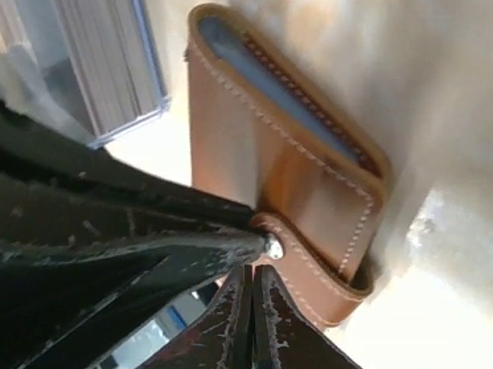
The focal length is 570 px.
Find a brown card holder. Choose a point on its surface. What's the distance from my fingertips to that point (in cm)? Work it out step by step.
Where the fingertips would meet: at (254, 276), depth: about 14.9 cm
Brown card holder: at (287, 159), depth: about 14.8 cm
Ahead = object depth - fingertip depth = 14.8 - 14.9 = -0.1 cm
Right of the fingertips: about 0.8 cm
Down from the fingertips: about -3.0 cm
Total distance = sqrt(ahead^2 + right^2 + down^2) = sqrt((-0.1)^2 + 0.8^2 + (-3.0)^2) = 3.1 cm
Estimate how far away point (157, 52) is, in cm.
22.1
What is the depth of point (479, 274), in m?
0.13
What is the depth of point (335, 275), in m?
0.16
